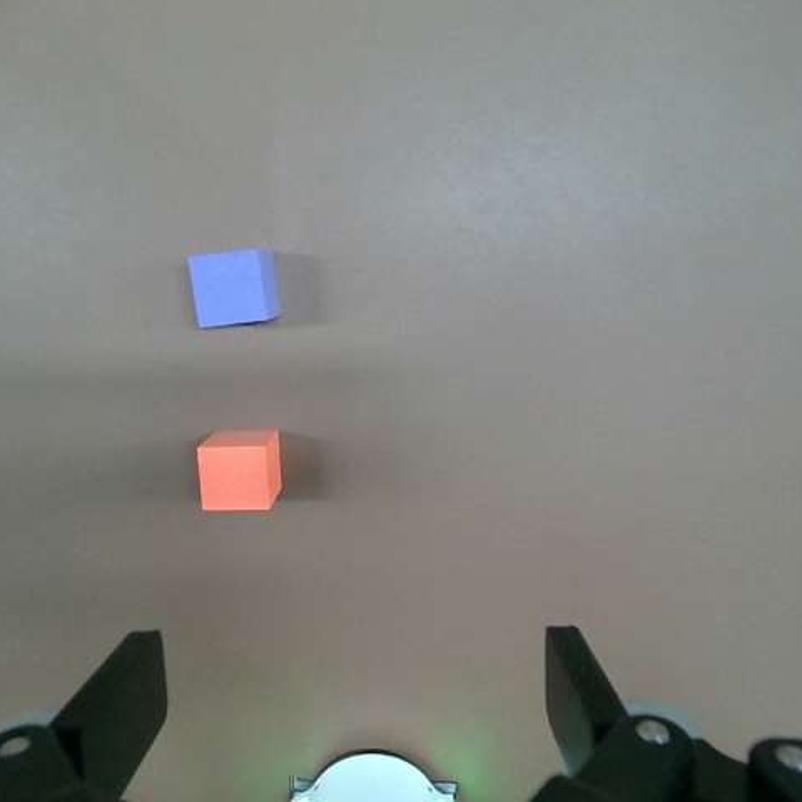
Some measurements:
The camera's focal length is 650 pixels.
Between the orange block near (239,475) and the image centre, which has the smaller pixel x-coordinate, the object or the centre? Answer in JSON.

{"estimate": "the object"}

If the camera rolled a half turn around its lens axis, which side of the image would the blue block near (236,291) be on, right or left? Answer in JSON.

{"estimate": "right"}

